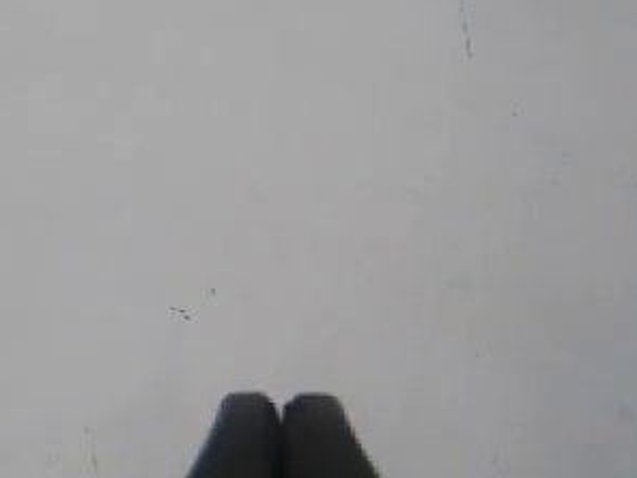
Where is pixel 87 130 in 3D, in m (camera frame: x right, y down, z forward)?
(-0.103, -0.049, 0.467)

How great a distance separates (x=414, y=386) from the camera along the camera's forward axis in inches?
15.20

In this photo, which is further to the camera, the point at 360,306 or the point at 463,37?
the point at 463,37

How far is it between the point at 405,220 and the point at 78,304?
13.9 cm

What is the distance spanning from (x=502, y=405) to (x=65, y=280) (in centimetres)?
17.0

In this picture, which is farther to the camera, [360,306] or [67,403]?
[360,306]

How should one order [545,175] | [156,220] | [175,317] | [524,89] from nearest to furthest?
[175,317], [156,220], [545,175], [524,89]

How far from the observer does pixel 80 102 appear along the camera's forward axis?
47.9 centimetres

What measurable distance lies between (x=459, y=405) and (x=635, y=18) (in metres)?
0.27

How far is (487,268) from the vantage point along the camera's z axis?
42.9 cm

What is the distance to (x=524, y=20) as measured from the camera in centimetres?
54.8

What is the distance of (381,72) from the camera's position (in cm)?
51.0

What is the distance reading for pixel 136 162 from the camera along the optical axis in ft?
1.49

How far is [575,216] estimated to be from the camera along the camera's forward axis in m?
0.45

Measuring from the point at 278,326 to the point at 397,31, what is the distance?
201mm

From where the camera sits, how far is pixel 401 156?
471mm

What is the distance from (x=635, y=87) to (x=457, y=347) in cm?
19.2

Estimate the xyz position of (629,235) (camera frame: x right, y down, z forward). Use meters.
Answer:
(0.129, -0.002, 0.449)

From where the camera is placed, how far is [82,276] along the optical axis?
1.340ft

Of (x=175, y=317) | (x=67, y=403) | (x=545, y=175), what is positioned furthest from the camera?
(x=545, y=175)

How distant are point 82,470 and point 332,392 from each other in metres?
0.09

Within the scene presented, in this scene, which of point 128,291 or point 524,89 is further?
point 524,89

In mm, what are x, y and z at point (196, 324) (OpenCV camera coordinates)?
(-46, 32, 397)
